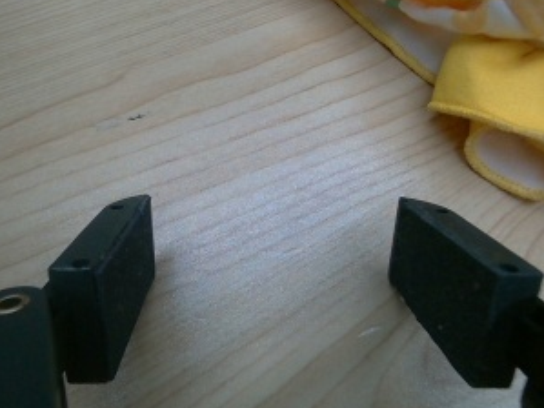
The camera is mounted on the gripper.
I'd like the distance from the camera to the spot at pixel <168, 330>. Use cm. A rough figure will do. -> Its depth is about 10 cm.
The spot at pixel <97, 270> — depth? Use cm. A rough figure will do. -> Its depth is about 6 cm.
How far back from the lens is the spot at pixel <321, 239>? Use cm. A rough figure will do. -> It's about 11 cm away.
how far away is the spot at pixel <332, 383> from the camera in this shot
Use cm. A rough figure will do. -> It's 10 cm away.
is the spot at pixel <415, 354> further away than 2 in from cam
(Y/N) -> Y.
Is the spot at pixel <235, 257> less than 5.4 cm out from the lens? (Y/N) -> N.
